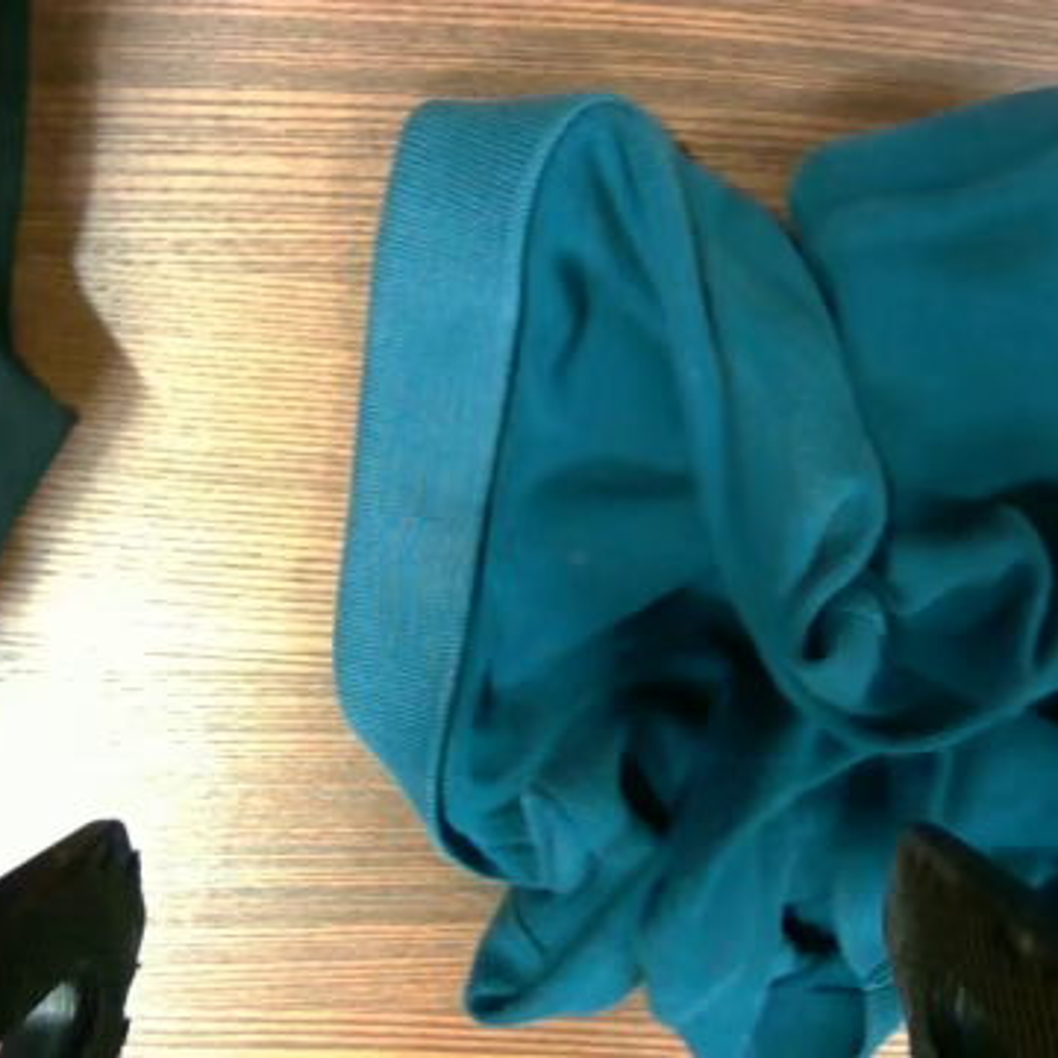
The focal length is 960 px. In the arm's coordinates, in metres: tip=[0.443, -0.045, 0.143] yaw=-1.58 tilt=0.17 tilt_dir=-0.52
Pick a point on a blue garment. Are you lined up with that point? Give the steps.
Blue garment: at (909, 515)
Where the gripper would land: (470, 495)
Offset right in the picture ~ 0.101 m
Offset up in the picture ~ -0.001 m
Picture right, in the arm's axes = (cos(yaw), sin(yaw)) = (cos(-1.58), sin(-1.58)) = (-0.009, -1.000)
Picture up, in the arm's axes = (-sin(yaw), cos(yaw)) = (1.000, -0.009)
Move = offset right * picture right + offset up * picture up = 0.101 * (-0.009, -1.000) + (-0.001) * (1.000, -0.009) = (-0.002, -0.101) m
New position = tip + move = (0.443, -0.045) + (-0.002, -0.101) = (0.441, -0.146) m
Distance to move = sqrt((-0.002)**2 + (-0.101)**2) = 0.101 m
Lined up (within 0.02 m)? 0.101 >= 0.02, so no
